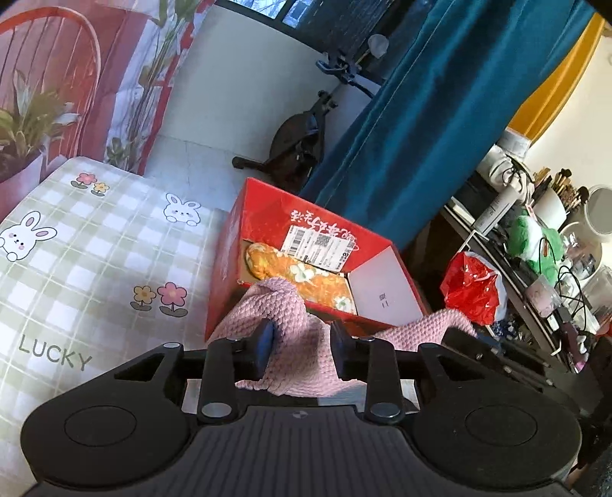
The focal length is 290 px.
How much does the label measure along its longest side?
In the real world, the longest dimension of the label is about 0.128 m.
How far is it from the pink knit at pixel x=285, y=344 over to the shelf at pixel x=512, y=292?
The 3D distance between the pink knit and the shelf comes to 0.615 m.
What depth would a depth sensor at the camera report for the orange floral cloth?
The orange floral cloth appears at a camera distance of 0.507 m.
